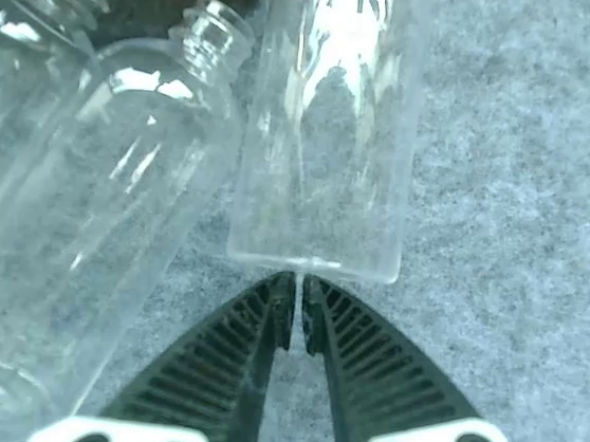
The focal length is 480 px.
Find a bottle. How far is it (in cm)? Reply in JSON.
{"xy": [142, 147], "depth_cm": 13.8}
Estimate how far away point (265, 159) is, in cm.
13.5
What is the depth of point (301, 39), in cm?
14.1
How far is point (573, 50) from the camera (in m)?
0.148
